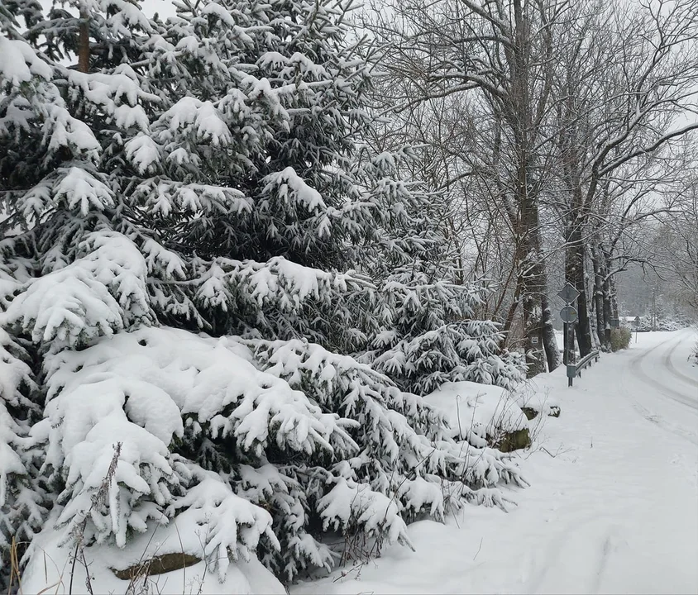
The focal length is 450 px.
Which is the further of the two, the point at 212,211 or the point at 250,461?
the point at 212,211

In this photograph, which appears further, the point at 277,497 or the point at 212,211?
the point at 212,211

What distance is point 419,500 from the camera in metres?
4.33

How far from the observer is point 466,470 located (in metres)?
5.20

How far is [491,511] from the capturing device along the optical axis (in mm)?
4777

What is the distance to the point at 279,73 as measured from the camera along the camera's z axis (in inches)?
196

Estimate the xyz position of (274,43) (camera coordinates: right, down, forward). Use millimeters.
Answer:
(-881, -3026, 5379)

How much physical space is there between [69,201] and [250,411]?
209cm

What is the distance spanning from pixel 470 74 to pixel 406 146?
8.33 metres

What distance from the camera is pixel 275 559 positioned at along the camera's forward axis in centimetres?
368

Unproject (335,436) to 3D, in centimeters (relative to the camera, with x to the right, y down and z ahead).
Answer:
(-11, 108, 350)

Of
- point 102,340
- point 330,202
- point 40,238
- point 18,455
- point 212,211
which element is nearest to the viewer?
point 18,455

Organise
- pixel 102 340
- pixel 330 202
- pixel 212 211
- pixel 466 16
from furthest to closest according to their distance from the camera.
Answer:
1. pixel 466 16
2. pixel 330 202
3. pixel 212 211
4. pixel 102 340

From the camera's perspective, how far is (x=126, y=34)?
441 cm

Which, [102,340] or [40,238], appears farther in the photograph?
[40,238]

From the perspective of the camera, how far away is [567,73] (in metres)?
12.1

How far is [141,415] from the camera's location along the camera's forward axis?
2744mm

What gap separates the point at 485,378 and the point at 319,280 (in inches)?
170

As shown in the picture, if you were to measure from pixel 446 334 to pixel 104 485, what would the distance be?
5.60 m

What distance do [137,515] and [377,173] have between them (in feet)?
15.0

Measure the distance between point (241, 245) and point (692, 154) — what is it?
18.0 m

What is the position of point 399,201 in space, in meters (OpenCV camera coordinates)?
(0.58, -1.11, 5.22)

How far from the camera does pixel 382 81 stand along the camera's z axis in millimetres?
11133
